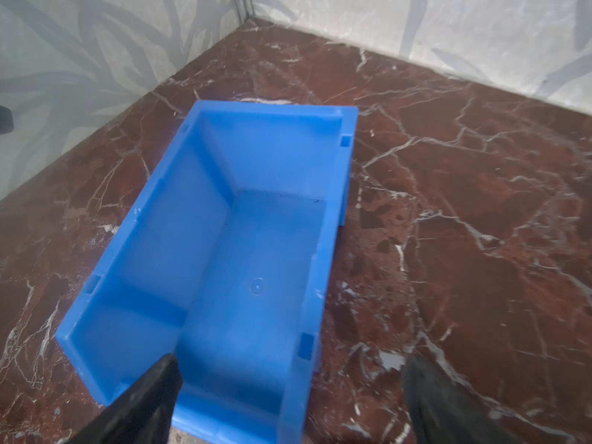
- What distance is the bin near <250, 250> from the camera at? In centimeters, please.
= 27.6
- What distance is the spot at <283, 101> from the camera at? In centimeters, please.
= 39.4
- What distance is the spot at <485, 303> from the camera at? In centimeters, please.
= 22.6
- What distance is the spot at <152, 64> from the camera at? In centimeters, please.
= 50.5
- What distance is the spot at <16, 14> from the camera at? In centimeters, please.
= 34.8
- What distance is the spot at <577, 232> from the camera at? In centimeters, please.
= 24.5
